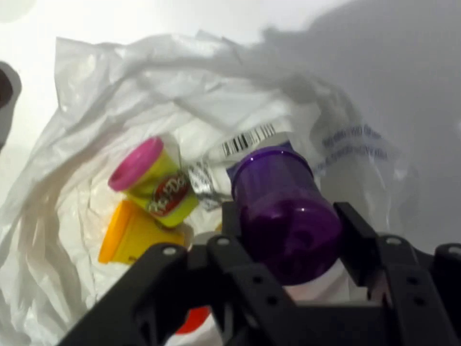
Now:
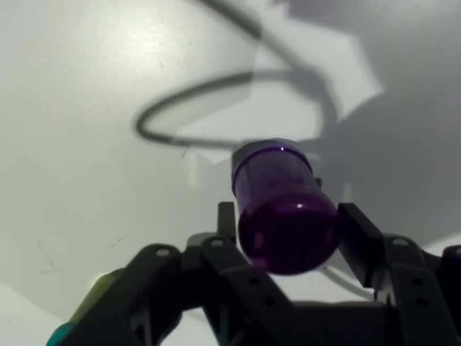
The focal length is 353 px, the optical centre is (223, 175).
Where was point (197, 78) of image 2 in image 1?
out of view
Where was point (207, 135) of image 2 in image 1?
out of view
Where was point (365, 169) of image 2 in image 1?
out of view
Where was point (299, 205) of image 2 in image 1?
moved
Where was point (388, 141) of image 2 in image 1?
out of view
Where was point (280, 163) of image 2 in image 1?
moved
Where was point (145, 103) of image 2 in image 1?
out of view
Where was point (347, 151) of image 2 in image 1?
out of view
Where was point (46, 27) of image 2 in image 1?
out of view
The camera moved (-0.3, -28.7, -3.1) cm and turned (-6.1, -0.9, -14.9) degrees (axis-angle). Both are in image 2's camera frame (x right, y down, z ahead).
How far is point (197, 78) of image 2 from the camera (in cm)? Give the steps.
Match in image 1: out of view, so can't triangulate
Estimated depth ≈ 18.9 cm
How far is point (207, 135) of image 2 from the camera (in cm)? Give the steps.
Match in image 1: out of view, so can't triangulate
Estimated depth ≈ 20.2 cm
